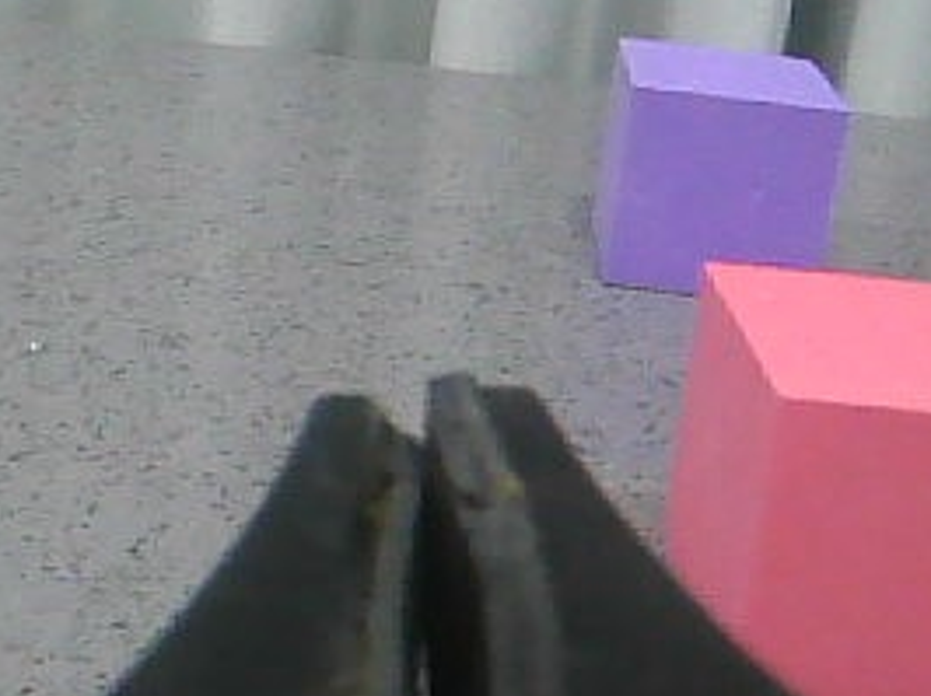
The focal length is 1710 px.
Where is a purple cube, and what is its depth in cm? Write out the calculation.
Pixel: (719, 166)
Opposite edges: (602, 156), (834, 189)
Apparent span = √((834 − 602)² + (189 − 156)²) = 234 px
Real span ≈ 6.5 cm
Distance from the camera = focal length × real span / apparent span = 1710 × 6.5 / 234 = 47.5 cm
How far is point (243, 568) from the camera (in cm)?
9.4
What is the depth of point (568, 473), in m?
0.11
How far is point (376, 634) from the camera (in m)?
0.09
